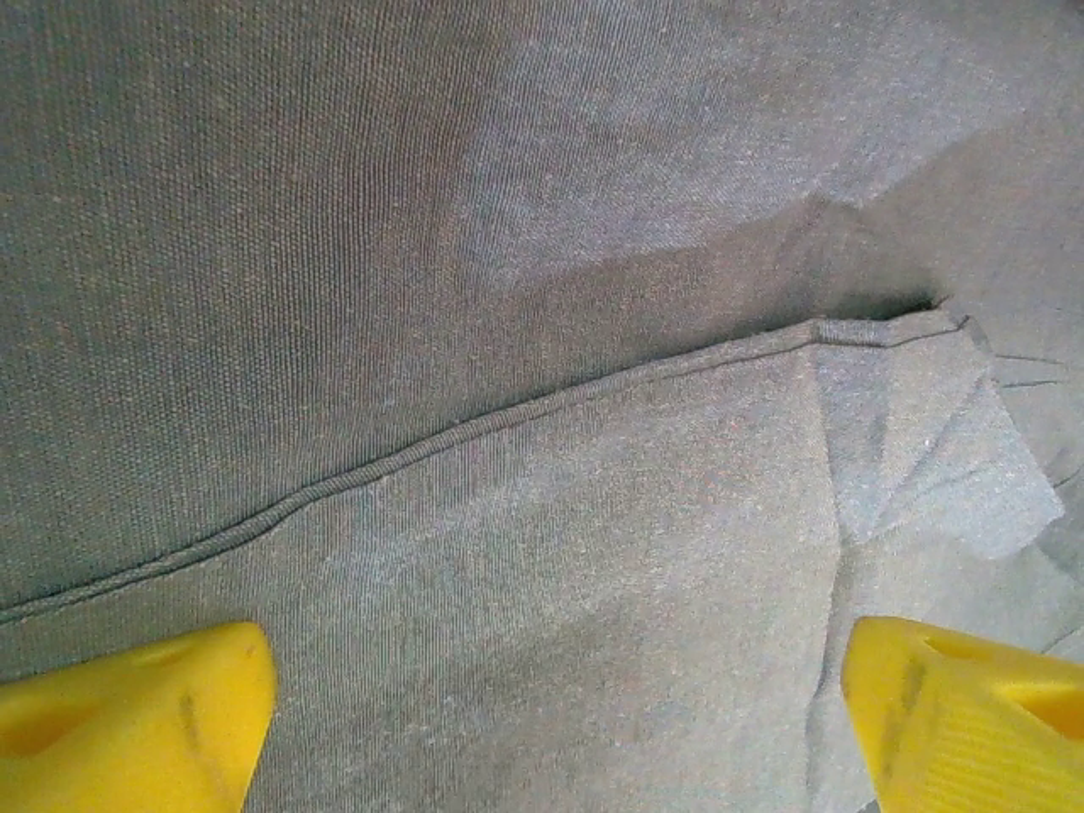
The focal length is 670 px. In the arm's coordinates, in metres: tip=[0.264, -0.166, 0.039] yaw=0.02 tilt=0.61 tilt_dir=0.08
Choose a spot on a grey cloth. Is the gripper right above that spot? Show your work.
Grey cloth: pixel (585, 602)
Going straight down, the gripper lands at: (482, 580)
Error right in the picture: about 0.021 m
Error up in the picture: about -0.014 m
Picture right, in the arm's axes = (cos(yaw), sin(yaw)) = (cos(0.02), sin(0.02)) = (1.000, 0.020)
Picture up, in the arm's axes = (-sin(yaw), cos(yaw)) = (-0.020, 1.000)
Move = error right * picture right + error up * picture up = 0.021 * (1.000, 0.020) + (-0.014) * (-0.020, 1.000) = (0.021, -0.014) m
New position = tip + move = (0.264, -0.166) + (0.021, -0.014) = (0.285, -0.180) m
Distance to move = sqrt(0.021^2 + (-0.014)^2) = 0.025 m
Lined up (within 0.02 m)? 0.025 >= 0.02, so no
